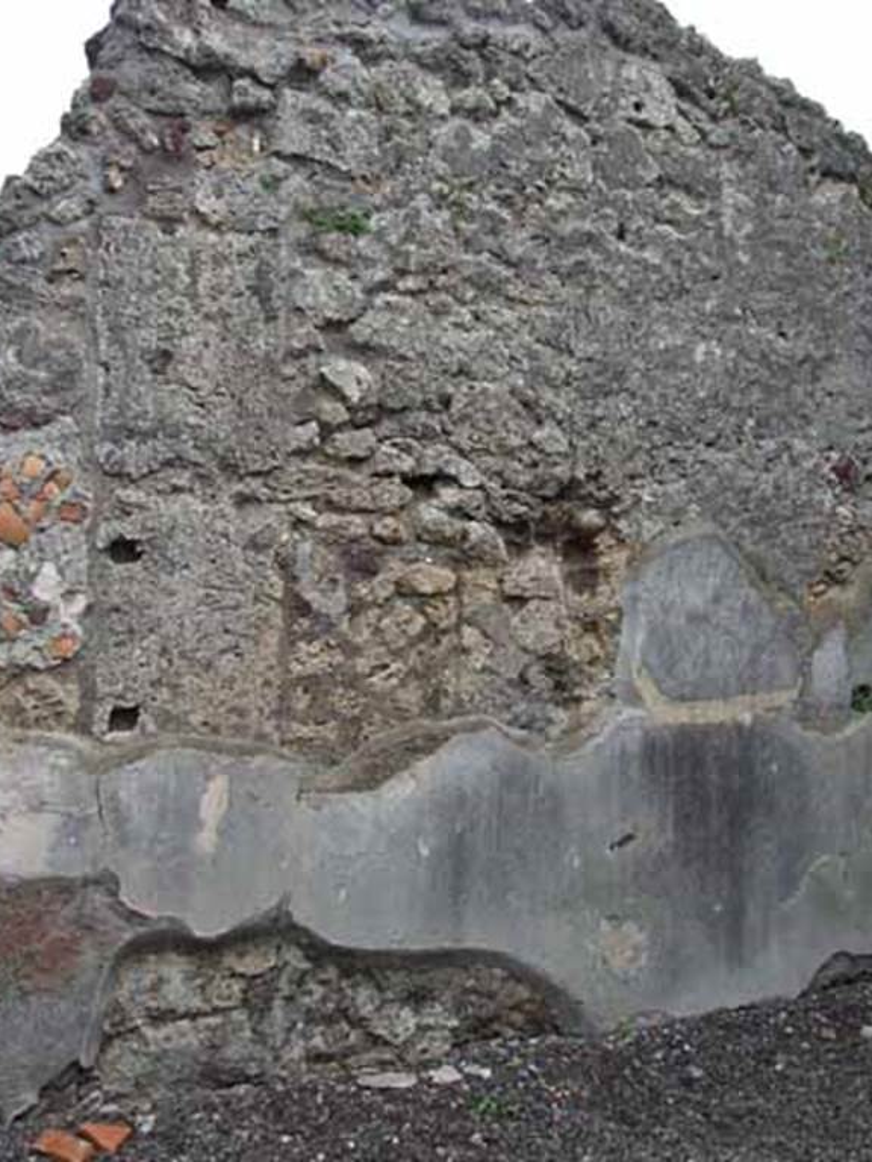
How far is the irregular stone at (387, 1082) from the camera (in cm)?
255.7
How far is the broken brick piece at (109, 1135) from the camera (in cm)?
223.6
